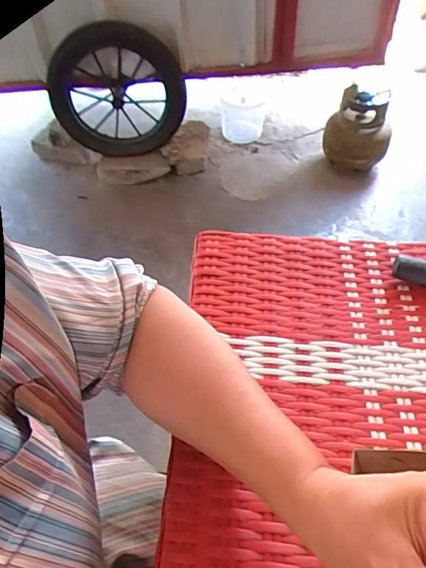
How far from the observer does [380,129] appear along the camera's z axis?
162.7 centimetres

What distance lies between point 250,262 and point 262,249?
0.081 feet

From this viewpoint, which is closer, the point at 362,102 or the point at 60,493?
the point at 60,493

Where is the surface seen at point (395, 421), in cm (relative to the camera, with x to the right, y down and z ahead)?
(15.7, 11.8, 39.0)

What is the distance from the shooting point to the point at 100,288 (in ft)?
1.13

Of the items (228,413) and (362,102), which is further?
(362,102)

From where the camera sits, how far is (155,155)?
1675 mm

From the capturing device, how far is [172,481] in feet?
1.16

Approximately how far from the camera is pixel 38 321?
0.943ft

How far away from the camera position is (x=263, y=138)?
1.92 metres

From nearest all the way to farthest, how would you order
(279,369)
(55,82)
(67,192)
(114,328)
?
(114,328), (279,369), (55,82), (67,192)

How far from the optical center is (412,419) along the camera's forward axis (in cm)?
39.2

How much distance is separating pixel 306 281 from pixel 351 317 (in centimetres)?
6.1

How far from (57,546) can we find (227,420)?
5.26 inches

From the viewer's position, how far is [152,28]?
4.691 ft

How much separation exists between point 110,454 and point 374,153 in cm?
152.5

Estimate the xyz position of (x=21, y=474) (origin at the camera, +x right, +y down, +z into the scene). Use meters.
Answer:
(-0.115, 0.114, 0.271)

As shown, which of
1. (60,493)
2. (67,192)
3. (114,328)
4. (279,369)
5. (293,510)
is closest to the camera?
(293,510)

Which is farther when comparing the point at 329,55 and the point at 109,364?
the point at 329,55

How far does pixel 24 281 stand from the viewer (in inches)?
10.87

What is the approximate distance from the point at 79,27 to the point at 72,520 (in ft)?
4.61

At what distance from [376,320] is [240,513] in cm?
23.1

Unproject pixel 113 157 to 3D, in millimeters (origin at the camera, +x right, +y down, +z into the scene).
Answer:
(-368, -469, 1679)
